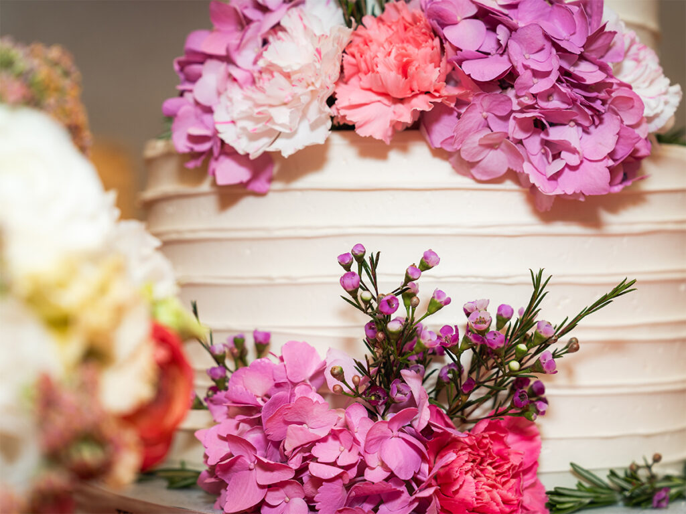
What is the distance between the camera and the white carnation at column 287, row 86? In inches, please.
15.8in.

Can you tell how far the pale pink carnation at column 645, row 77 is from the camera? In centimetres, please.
41.5cm.

